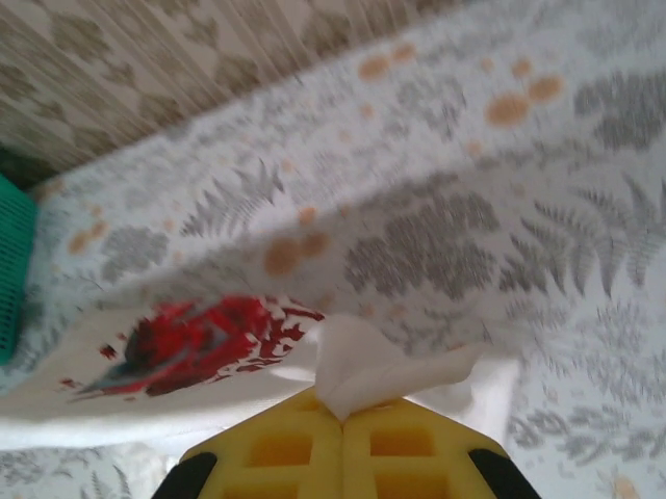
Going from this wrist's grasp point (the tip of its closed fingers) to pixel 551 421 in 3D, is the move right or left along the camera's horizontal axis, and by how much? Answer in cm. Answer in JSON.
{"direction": "right", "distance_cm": 15.8}

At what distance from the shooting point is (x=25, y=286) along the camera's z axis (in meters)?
0.619

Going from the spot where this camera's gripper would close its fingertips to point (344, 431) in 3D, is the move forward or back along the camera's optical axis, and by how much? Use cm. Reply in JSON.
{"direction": "back", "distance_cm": 2.4}

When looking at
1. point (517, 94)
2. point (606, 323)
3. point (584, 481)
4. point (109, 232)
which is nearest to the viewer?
point (584, 481)

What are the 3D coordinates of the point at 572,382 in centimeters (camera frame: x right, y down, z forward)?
(17.8, 10.0, 30.2)

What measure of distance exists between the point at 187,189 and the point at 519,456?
489 mm

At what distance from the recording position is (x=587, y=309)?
31.6 centimetres

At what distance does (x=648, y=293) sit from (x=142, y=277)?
538mm

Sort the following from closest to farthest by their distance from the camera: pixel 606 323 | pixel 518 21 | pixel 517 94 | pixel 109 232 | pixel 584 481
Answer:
1. pixel 584 481
2. pixel 606 323
3. pixel 517 94
4. pixel 518 21
5. pixel 109 232

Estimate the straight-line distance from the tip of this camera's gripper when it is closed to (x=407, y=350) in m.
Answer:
0.278

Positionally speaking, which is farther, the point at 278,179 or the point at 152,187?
the point at 152,187

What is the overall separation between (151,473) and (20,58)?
541 millimetres

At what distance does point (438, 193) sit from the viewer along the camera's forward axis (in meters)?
0.405

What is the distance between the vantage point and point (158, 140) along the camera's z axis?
62.9cm

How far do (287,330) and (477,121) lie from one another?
286mm

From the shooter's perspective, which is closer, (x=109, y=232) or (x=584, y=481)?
(x=584, y=481)

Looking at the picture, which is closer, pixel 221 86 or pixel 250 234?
pixel 250 234

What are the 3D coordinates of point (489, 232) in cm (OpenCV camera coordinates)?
(14.0, -1.5, 37.0)

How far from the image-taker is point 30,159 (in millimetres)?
690

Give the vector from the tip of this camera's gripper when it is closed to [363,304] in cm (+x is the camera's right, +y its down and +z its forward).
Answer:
(2.5, 1.7, 29.9)

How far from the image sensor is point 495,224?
0.370m

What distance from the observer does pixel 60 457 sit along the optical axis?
46.5 centimetres

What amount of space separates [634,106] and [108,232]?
0.652 metres

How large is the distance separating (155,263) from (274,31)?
13.36 inches

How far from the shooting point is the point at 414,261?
388 millimetres

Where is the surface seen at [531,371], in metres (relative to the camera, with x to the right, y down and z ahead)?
(0.152, 0.096, 0.315)

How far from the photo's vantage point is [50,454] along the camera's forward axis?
0.474 m
